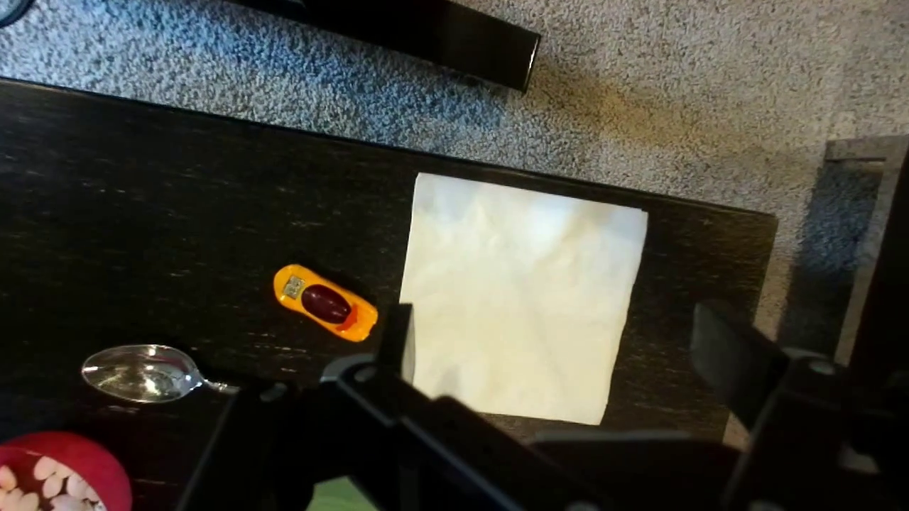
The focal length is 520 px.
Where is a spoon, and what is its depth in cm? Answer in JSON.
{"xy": [145, 373], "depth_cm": 35.5}
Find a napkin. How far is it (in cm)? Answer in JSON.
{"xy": [522, 299], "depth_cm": 37.3}
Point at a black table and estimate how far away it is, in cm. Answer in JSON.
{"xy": [177, 213], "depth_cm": 35.1}
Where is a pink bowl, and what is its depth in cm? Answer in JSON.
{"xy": [78, 475], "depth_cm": 37.2}
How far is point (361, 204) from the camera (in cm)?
35.7
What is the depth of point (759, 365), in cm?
12.7
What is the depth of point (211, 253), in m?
0.36
